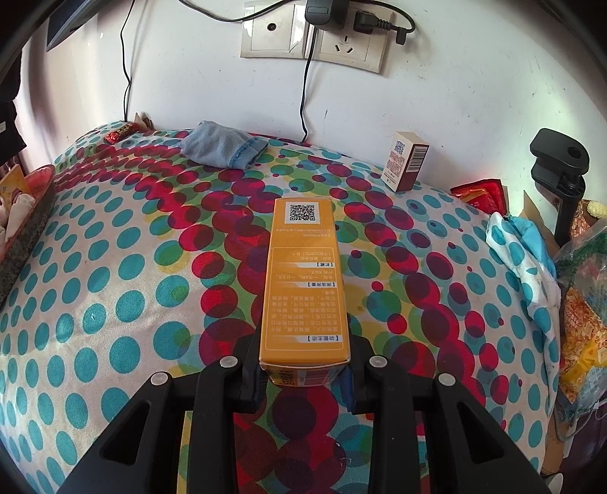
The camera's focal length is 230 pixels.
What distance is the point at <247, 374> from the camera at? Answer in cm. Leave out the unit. 7.4
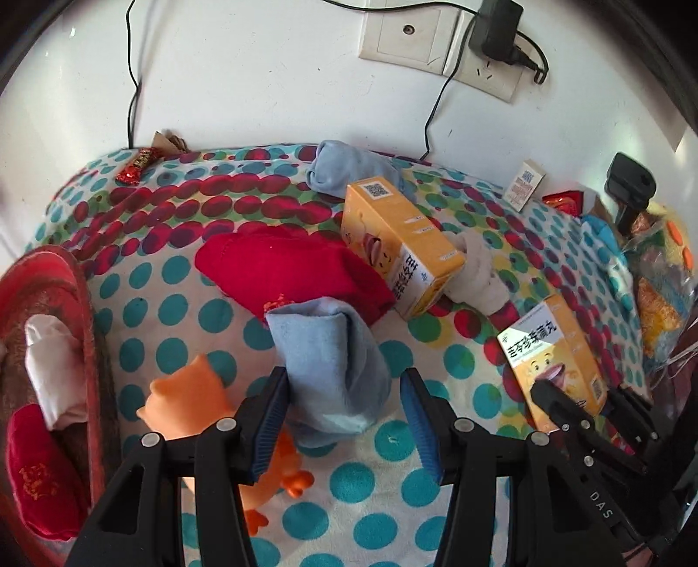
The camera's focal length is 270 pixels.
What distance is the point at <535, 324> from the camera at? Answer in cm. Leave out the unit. 14.0
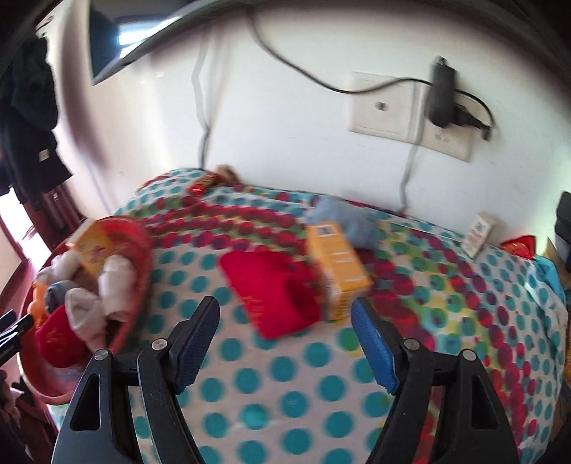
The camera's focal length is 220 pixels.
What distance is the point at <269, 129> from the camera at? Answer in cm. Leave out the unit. 31.2
